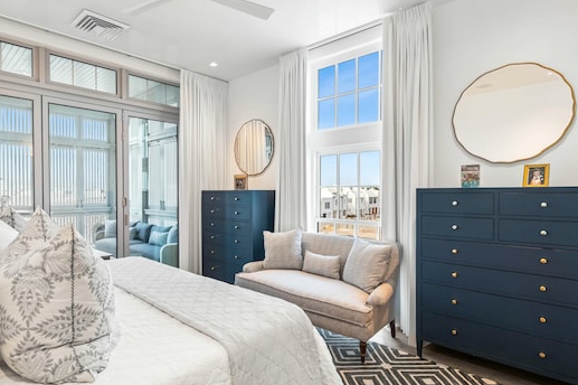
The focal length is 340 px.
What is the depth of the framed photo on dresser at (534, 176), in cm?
241.4
